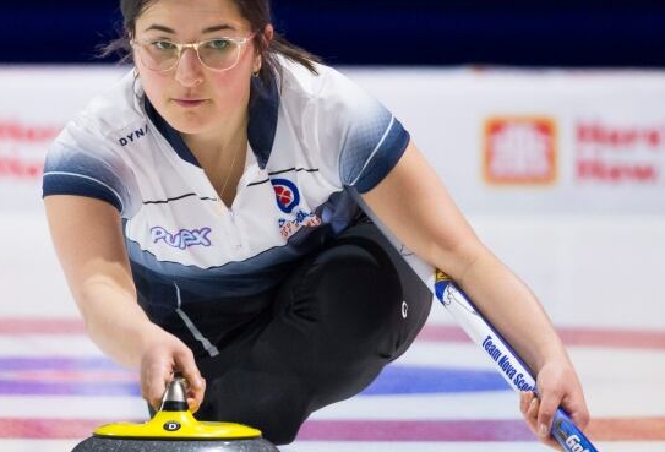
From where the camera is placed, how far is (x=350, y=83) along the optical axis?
240 inches

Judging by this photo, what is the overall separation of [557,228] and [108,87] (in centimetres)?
1391

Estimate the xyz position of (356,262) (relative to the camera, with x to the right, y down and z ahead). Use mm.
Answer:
(42, 63, 6371)

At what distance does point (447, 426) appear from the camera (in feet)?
25.3

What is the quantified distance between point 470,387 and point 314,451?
81.2 inches

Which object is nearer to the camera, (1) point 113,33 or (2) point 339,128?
(2) point 339,128

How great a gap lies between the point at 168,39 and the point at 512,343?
0.72 metres

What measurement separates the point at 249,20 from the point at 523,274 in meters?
9.42

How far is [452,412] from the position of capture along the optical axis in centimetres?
820

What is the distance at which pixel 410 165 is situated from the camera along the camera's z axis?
5.86m

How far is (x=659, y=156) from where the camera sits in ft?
68.1

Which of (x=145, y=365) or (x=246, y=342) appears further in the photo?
(x=246, y=342)

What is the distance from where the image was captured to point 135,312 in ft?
17.5

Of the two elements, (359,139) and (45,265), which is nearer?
(359,139)

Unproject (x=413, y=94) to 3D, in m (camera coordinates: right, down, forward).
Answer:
(0.45, -0.73, 20.66)

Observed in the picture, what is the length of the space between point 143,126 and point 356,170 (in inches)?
13.9

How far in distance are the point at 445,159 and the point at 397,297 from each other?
14192 millimetres

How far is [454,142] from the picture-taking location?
20659 millimetres

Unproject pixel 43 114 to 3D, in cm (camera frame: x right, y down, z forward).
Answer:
(-160, -62, 2058)

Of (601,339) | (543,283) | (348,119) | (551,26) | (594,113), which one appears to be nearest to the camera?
(348,119)

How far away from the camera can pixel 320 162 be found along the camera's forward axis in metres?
5.98

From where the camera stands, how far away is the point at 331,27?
26520 mm

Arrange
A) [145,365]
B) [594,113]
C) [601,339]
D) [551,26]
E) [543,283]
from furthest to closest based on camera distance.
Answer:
1. [551,26]
2. [594,113]
3. [543,283]
4. [601,339]
5. [145,365]
